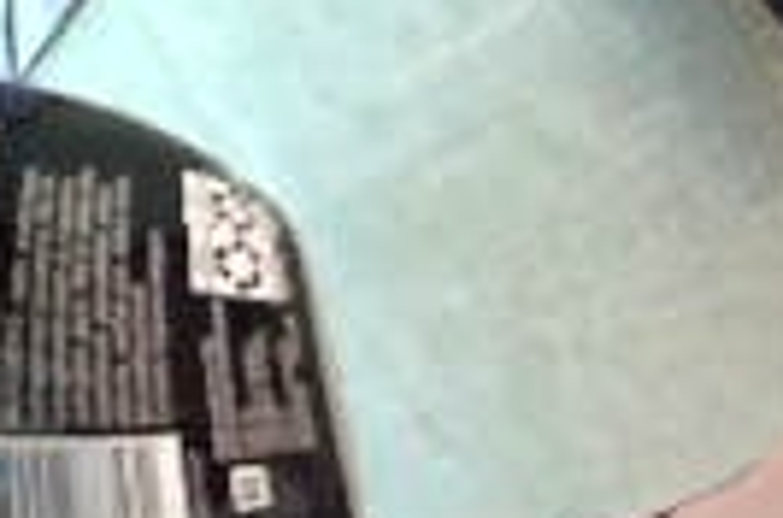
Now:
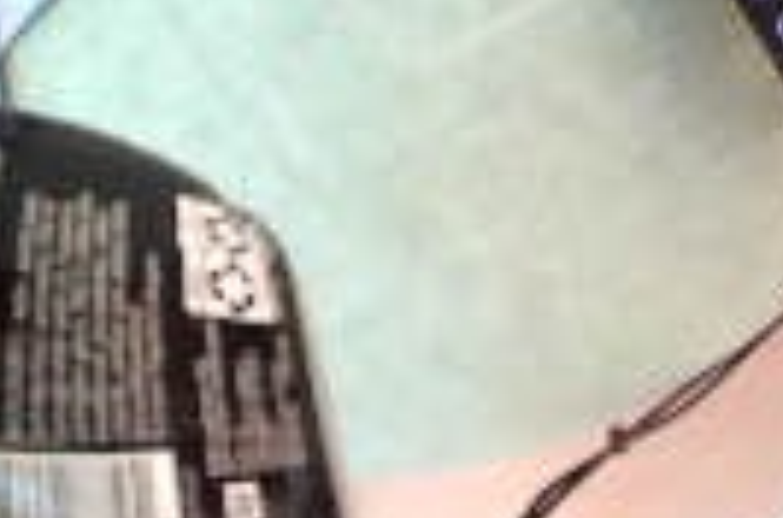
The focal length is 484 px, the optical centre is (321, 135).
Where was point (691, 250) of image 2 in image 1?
[727, 312]
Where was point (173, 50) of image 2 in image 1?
[154, 78]
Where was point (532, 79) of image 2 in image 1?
[513, 104]
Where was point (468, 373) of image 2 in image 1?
[456, 446]
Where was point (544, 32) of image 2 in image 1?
[524, 49]
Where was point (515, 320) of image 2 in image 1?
[508, 390]
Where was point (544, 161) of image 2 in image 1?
[534, 201]
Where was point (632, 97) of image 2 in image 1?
[639, 121]
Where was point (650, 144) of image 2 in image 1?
[666, 179]
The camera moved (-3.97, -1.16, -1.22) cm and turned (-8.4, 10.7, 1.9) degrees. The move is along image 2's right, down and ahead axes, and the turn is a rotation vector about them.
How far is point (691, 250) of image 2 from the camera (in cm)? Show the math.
Same point in image 1: (727, 312)
Lens distortion: too large to triangulate
Depth by eye ~ 15.1 cm
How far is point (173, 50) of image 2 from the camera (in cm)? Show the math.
Same point in image 1: (154, 78)
Lens distortion: small
Corrected for the turn = (154, 78) rotated by (8.4, -10.7, -1.9) degrees = (34, 3)
Disparity in x = 34 - 173 = -139 px
Pixels from centre = 34 - 321 = -287 px
Depth = (focal length * move right - pixels from centre * move ahead) / disparity = (484 * (-3.97) - (-287) * (-1.22)) / (-139) = (-1921.48 - 350.14) / (-139) = -2271.62 / (-139) = 16.3 cm
